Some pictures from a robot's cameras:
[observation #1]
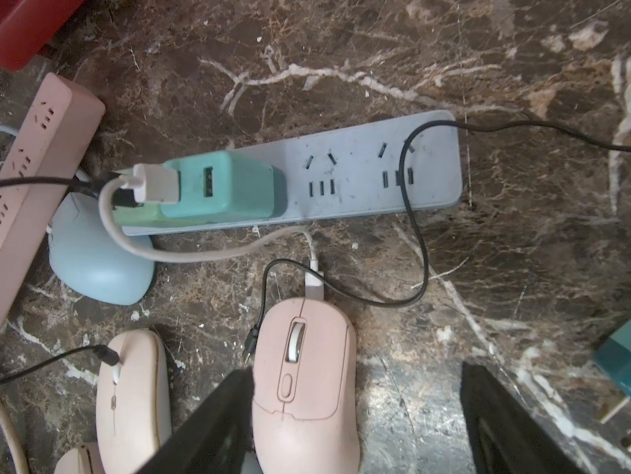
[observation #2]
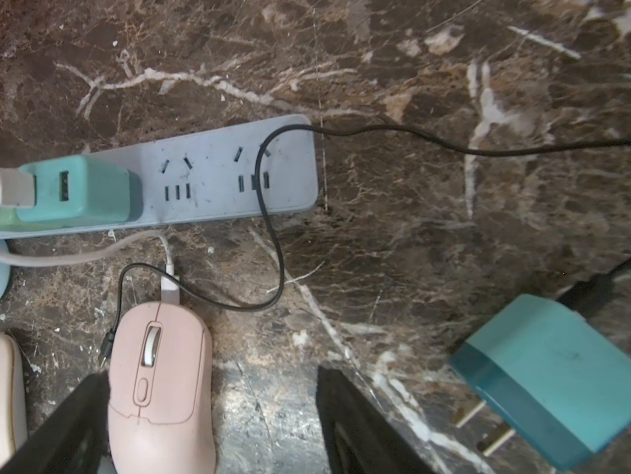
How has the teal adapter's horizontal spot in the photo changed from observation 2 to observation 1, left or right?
right
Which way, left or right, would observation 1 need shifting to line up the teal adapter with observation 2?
left
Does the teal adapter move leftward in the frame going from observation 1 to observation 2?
yes
